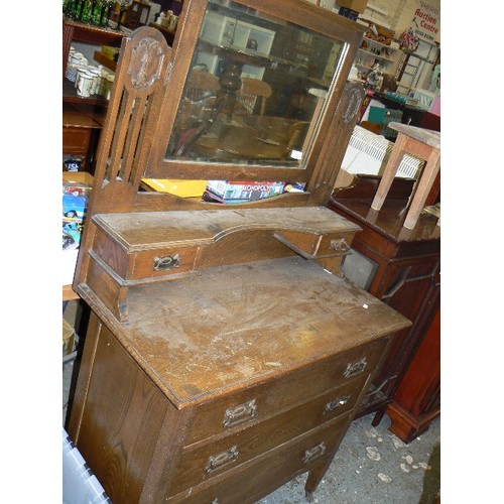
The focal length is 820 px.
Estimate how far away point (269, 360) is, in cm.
265.4
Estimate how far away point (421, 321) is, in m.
3.940
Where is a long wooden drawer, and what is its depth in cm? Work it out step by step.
Pixel: (285, 391)
Opposite edges: (186, 435), (386, 343)
Size in the image = √((386 - 186)² + (435 - 343)²) = 220 px
Actual size ≈ 75.9 cm
Depth = focal length · actual size / size in the image = 820 · 75.9 / 220 = 282.9 cm
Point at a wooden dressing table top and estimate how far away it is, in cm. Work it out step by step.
Pixel: (245, 324)
Opposite edges: (118, 339), (408, 321)
Size in the image = √((408 - 118)² + (339 - 321)²) = 291 px
Actual size ≈ 99.1 cm
Depth = focal length · actual size / size in the image = 820 · 99.1 / 291 = 279.3 cm
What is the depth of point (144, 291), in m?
2.787
